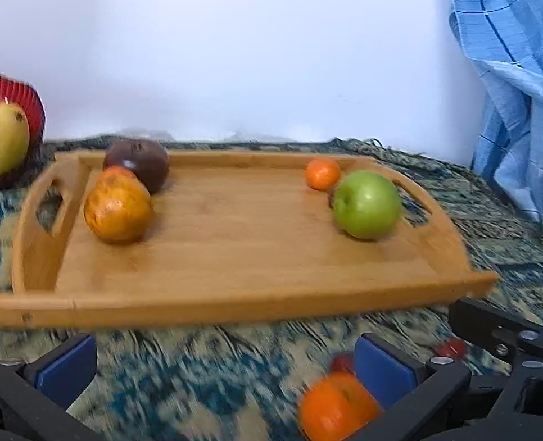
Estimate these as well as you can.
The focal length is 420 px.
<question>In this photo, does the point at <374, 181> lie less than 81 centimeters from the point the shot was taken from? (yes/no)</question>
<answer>Yes</answer>
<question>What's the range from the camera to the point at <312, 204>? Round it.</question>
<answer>42 centimeters</answer>
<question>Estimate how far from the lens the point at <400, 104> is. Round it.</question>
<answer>73 centimeters</answer>
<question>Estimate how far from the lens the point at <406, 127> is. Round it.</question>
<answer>75 centimeters</answer>
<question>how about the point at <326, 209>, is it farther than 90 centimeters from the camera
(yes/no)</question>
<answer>No</answer>
